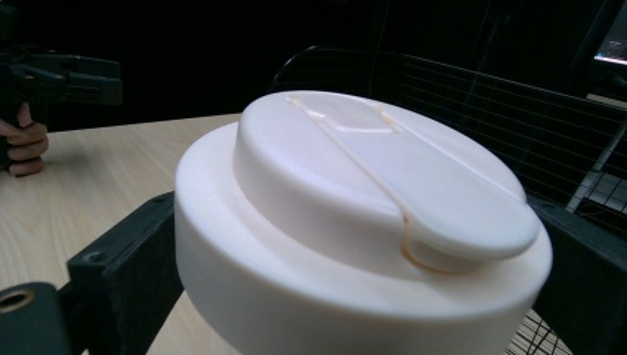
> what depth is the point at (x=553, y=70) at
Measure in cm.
135.9 centimetres
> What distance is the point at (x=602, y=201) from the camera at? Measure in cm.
159.7 centimetres
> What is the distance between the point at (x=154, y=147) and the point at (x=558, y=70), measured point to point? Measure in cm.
159.7 centimetres
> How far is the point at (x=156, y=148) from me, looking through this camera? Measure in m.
0.433 metres
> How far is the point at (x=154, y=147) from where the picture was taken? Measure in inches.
17.1 inches
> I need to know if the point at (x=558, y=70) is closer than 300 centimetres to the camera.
yes
